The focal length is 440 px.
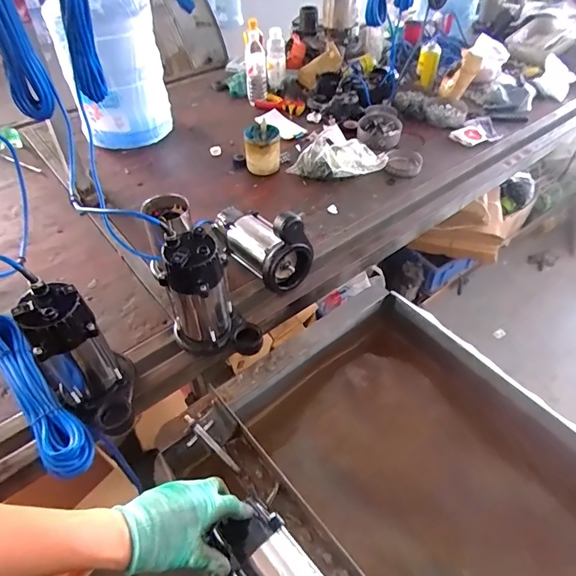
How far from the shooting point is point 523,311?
1851mm

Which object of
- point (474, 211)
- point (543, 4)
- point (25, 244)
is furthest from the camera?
point (543, 4)

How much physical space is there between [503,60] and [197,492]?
1.550 metres

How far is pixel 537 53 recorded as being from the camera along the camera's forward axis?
1605 mm

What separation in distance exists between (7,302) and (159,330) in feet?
1.131

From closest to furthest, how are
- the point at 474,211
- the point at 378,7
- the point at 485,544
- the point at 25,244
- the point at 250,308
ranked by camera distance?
the point at 485,544, the point at 250,308, the point at 25,244, the point at 378,7, the point at 474,211

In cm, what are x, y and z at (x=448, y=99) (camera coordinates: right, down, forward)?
(50.5, -59.3, 138.5)

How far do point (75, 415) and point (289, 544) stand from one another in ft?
1.286

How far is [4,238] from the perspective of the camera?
1.020 metres

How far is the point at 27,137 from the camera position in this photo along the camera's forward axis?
1.249 meters

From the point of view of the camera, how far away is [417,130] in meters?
1.293

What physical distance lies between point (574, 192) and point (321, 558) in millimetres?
2011

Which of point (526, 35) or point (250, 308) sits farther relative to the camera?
point (526, 35)

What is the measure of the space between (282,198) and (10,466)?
0.784 meters

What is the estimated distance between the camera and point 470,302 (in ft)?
6.047

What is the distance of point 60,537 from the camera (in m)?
0.410

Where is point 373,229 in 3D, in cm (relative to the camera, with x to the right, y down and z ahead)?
(20.3, -14.0, 104.7)

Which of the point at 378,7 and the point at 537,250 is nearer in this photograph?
the point at 378,7

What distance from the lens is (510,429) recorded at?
0.742 meters

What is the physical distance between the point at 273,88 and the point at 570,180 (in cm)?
140.0

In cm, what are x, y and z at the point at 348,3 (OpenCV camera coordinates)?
(19.9, -93.6, 144.4)

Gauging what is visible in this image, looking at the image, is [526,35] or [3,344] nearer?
[3,344]

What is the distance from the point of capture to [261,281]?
0.897 meters
